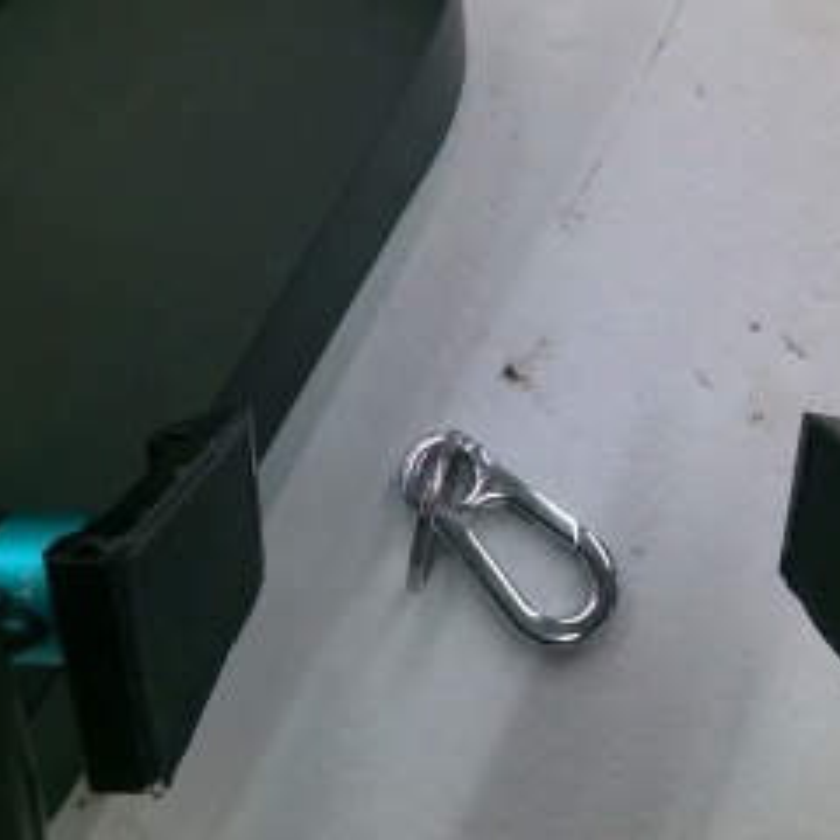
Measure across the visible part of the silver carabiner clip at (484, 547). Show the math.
Physical size: about 4.7 cm
Edges: (399, 481), (592, 631)
Size in pixels = sqrt((592 - 399)^2 + (631 - 481)^2) = 244 px
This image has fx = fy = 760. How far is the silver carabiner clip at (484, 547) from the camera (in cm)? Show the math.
Depth = focal length * physical size / size in pixels = 760 * 4.7 / 244 = 14.6 cm
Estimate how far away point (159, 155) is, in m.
0.184
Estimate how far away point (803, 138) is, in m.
0.175
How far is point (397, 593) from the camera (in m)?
0.148
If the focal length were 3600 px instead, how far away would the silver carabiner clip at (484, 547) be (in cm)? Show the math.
Depth = focal length * physical size / size in pixels = 3600 * 4.7 / 244 = 69.3 cm
